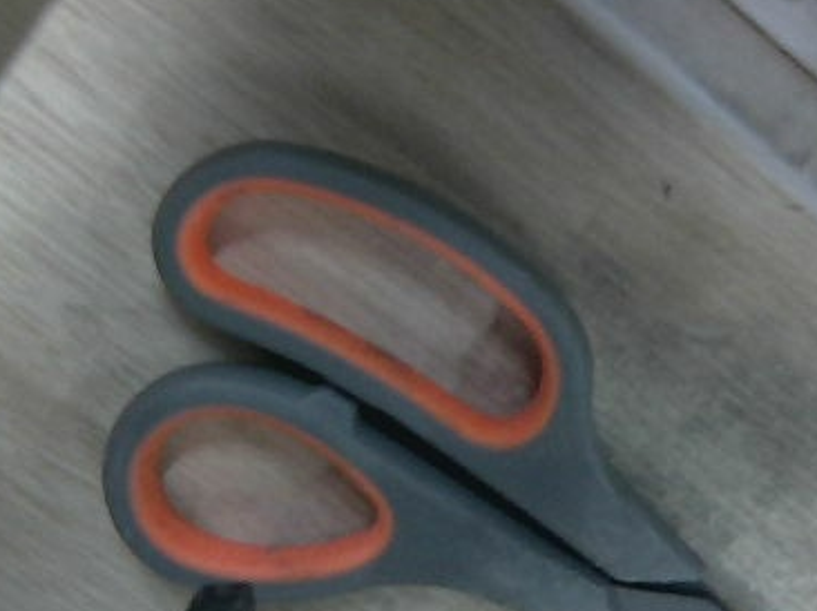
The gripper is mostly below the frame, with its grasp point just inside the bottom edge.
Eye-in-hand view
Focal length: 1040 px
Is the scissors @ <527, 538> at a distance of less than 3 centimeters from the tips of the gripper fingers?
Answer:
Yep.
